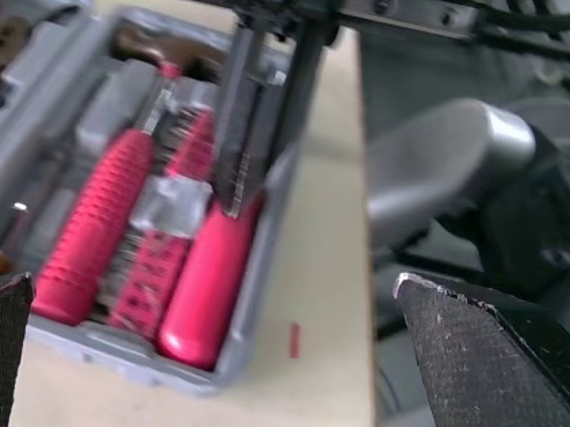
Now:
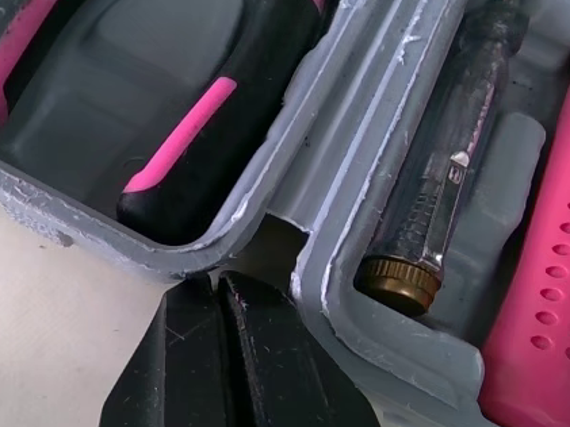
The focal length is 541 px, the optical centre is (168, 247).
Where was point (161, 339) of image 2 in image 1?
on the gripper
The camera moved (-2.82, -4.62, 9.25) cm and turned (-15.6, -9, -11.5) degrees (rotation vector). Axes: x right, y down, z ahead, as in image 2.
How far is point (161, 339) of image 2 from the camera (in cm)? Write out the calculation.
Match in image 1: it moves with the camera, so can't triangulate
Depth by eye ~ 7.2 cm
